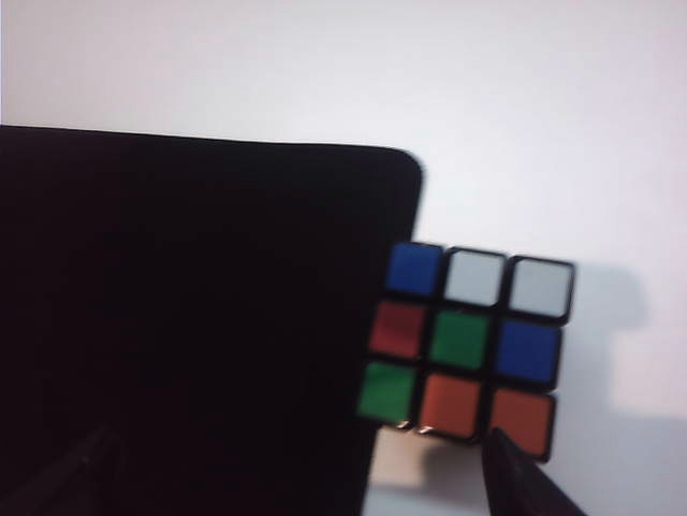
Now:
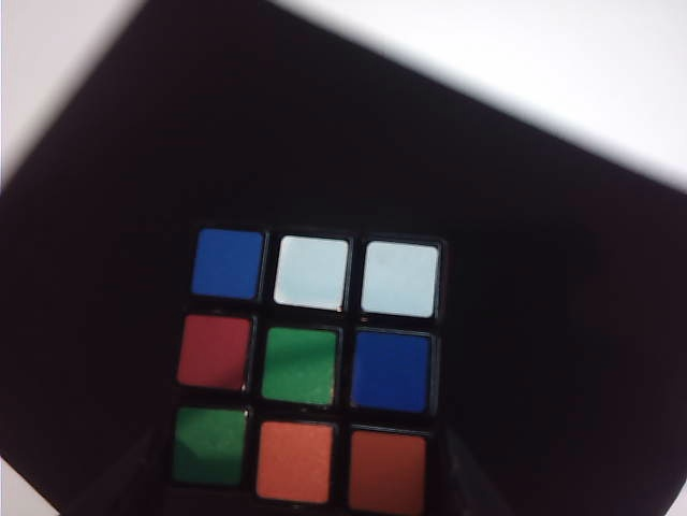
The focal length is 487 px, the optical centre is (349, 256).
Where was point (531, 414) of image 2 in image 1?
[245, 388]
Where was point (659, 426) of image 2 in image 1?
[348, 349]
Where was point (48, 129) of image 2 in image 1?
out of view
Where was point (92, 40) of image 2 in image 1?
out of view
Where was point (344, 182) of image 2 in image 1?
[56, 258]
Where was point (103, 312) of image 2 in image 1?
out of view
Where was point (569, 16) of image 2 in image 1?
[205, 59]
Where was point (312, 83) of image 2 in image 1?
[20, 189]
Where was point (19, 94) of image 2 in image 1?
out of view
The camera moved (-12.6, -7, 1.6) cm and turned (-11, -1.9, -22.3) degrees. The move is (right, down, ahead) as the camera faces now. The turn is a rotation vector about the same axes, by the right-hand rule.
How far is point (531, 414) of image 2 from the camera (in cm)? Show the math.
In image 1: (245, 388)
Lens distortion: small
With the camera's turn undone = (245, 388) rotated by (11, 1.9, 22.3) degrees = (241, 249)
Disparity in x = 241 − 531 = -290 px
Pixels from centre = 241 − 349 = -108 px
Depth = (focal length × move right − pixels from centre × move ahead) ÷ disparity = (487 × (-12.6) − (-108) × 1.6) ÷ (-290) = (-6136.2 − (-172.8)) ÷ (-290) = -5963.4 ÷ (-290) = 20.6 cm
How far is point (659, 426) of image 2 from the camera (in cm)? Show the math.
In image 1: (348, 349)
Lens distortion: small
With the camera's turn undone = (348, 349) rotated by (11, 1.9, 22.3) degrees = (347, 253)
Disparity in x = 347 − 659 = -312 px
Pixels from centre = 347 − 349 = -2 px
Depth = (focal length × move right − pixels from centre × move ahead) ÷ disparity = (487 × (-12.6) − (-2) × 1.6) ÷ (-312) = (-6136.2 − (-3.2)) ÷ (-312) = -6133 ÷ (-312) = 19.7 cm
